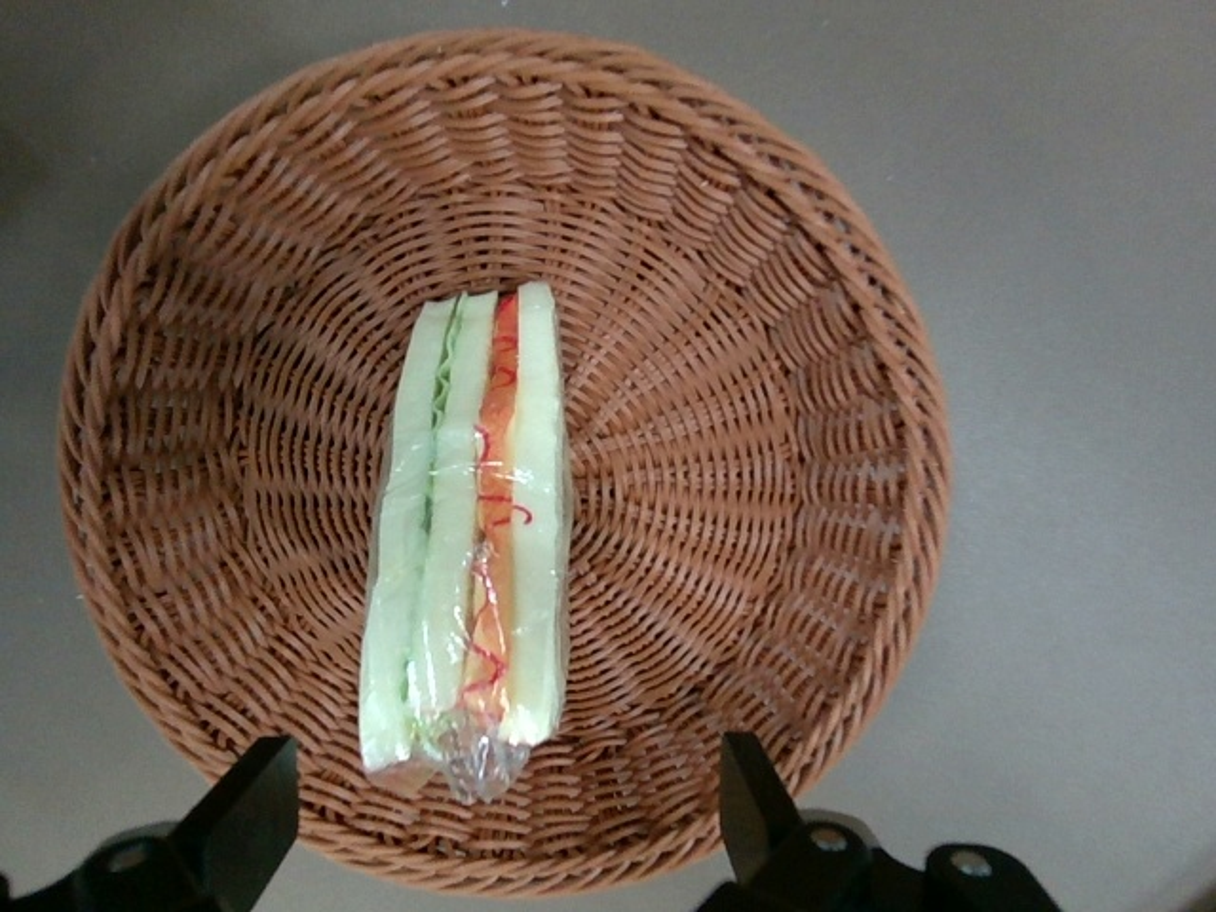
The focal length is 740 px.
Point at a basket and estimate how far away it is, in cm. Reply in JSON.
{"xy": [760, 475], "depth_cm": 28.1}
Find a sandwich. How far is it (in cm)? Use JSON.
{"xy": [472, 536], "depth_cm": 19.6}
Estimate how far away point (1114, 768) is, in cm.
32.2
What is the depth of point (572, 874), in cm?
26.9
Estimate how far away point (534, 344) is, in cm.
22.9
